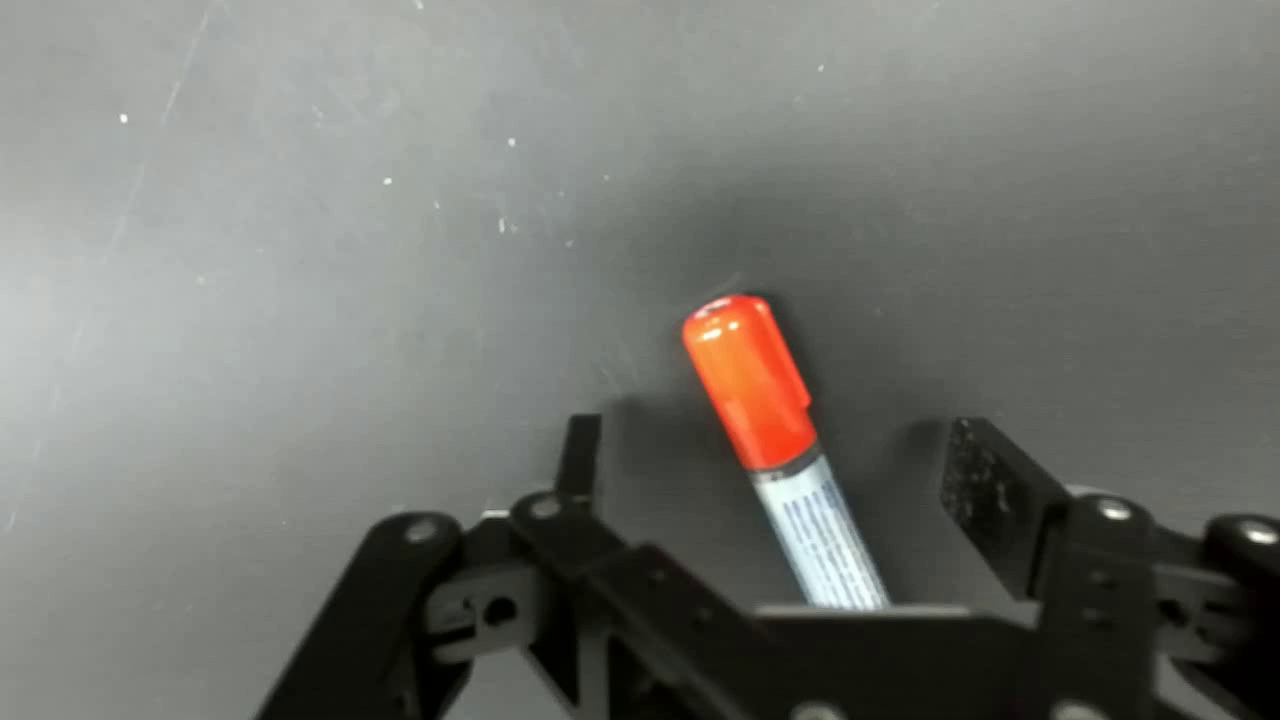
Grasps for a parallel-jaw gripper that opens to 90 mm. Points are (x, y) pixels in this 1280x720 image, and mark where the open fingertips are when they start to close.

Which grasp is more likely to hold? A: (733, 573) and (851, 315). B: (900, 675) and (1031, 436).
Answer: A

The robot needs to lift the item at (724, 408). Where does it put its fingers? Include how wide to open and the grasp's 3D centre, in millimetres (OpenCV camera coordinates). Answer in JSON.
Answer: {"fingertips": [[705, 486], [865, 421]], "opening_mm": 40, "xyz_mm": [33, 21, 172]}

